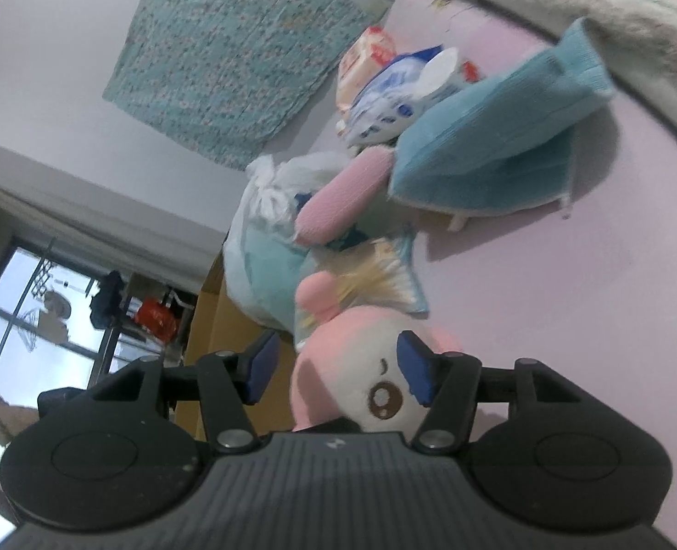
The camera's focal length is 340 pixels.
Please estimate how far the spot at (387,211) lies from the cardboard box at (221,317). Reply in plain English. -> I'd say 9.0 inches.
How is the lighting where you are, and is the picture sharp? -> Daylight comes in from the bright, washed-out window area at the left, and the picture is somewhat soft and grainy.
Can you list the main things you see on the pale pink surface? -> Plush toy, blue cloth item, plastic packages, pink rounded object
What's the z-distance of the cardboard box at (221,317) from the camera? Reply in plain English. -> 15.4 inches or so.
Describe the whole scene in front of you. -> The view is tilted, with your black gripper and its blue-tipped fingers along the bottom, near a pink and white plush toy with a face. Beyond the toy, a pale pink surface holds plastic packages, a pink rounded object and a light blue cloth item, with a white plastic bag and a cardboard box to the left. A patterned teal cloth is at the top against a pale wall, and a bright window area with hanging items is at the far left.
